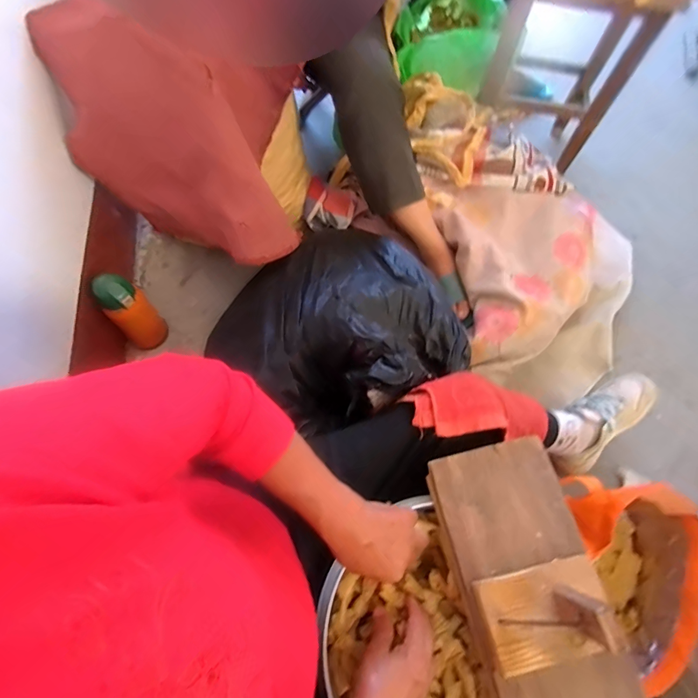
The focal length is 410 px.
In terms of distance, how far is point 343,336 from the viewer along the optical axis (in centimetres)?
61.1

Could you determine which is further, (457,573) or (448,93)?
(448,93)

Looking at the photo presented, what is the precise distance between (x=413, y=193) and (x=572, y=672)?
770mm

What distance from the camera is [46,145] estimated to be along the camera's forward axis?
22.90 inches

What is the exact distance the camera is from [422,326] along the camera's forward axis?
66.6 centimetres

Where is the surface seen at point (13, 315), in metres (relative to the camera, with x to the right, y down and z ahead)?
(-0.422, -0.042, 0.514)

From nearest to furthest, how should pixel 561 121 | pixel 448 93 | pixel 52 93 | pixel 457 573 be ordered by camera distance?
pixel 457 573
pixel 52 93
pixel 448 93
pixel 561 121

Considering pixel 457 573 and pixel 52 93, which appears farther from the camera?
pixel 52 93

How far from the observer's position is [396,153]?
2.520 feet

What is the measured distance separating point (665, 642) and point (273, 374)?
633 mm

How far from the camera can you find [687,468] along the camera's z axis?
0.871 m

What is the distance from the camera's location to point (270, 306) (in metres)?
0.731

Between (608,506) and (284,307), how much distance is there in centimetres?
56.3

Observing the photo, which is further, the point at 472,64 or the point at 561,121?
the point at 561,121

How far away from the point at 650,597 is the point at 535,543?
0.260m

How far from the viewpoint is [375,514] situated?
0.435m

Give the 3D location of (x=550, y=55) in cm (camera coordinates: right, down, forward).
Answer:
(54.5, -79.6, 110.7)

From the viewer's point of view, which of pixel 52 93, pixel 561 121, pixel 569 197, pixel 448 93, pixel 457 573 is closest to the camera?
pixel 457 573

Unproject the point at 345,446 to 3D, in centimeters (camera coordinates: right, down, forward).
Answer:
(-0.5, 13.7, 57.7)

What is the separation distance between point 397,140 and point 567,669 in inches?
31.70

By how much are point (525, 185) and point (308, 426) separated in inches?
29.24

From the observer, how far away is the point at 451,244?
0.888 metres

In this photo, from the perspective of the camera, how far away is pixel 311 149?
1.288 m
